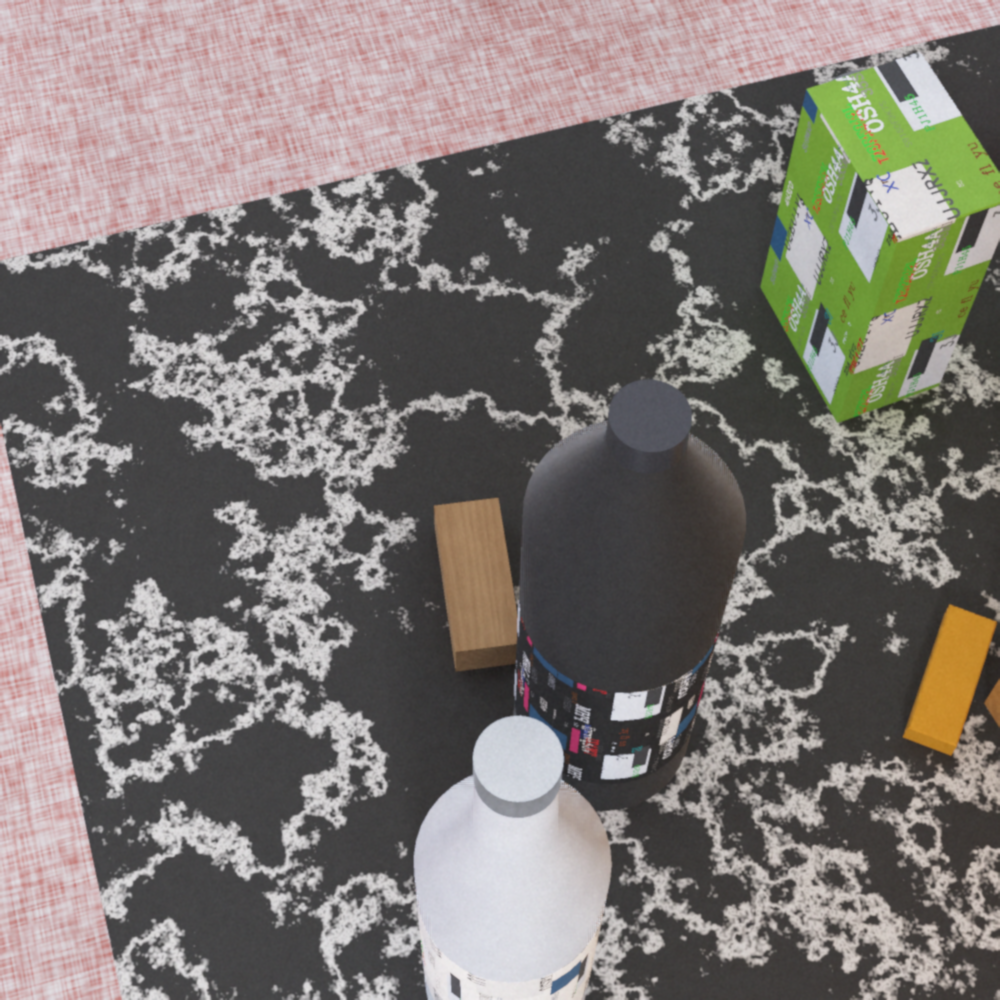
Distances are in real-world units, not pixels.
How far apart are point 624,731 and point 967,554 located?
0.262 meters

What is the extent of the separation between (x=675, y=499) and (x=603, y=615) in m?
0.059

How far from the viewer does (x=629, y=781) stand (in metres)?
0.908

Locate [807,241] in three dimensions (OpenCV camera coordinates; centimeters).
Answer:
(15.9, -13.4, 99.7)

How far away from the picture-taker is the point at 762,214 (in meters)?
1.109

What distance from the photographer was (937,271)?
93.7cm

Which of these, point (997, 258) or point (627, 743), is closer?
point (627, 743)

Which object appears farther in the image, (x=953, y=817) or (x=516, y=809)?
(x=953, y=817)

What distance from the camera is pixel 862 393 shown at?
3.362ft

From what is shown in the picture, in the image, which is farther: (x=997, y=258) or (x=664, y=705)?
(x=997, y=258)

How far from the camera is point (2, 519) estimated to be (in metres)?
1.824

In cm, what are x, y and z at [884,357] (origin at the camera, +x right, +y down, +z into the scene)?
(19.9, -7.4, 99.7)

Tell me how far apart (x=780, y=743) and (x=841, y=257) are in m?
0.245

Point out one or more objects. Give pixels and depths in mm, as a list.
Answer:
- block (950, 680): 961 mm
- box (881, 234): 909 mm

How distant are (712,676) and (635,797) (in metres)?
0.082

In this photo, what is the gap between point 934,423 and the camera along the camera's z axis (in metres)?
1.046

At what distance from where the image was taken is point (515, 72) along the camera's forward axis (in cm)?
208.0

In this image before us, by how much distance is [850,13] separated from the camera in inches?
83.59
